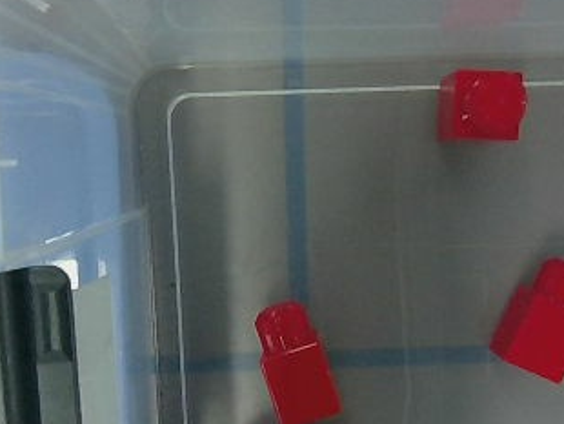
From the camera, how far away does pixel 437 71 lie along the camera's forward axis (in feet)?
1.400

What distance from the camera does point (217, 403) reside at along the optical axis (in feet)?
1.437

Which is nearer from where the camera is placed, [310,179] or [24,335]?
[24,335]

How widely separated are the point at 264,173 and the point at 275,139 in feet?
0.060

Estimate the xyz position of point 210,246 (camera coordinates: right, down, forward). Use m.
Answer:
(-0.037, 0.018, 0.433)

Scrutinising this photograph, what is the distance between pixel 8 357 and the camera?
259 mm

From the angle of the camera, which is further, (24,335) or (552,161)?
(552,161)

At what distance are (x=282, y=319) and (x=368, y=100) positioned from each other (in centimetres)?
11.7

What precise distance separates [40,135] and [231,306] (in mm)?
163

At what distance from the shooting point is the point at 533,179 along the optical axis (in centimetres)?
43.1

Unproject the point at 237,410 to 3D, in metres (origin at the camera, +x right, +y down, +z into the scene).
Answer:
(-0.024, 0.105, 0.438)

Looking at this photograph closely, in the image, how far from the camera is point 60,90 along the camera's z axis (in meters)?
0.326

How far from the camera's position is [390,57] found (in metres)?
0.425

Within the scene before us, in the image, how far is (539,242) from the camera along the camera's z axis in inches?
17.07

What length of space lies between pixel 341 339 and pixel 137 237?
11.7 cm

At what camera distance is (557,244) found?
434 mm

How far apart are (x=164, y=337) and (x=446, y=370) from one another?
149 mm

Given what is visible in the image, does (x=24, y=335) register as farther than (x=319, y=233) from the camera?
No

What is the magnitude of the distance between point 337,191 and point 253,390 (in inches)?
4.43

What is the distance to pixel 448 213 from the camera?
1.418 feet

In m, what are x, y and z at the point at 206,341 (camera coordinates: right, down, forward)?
(-0.039, 0.067, 0.436)
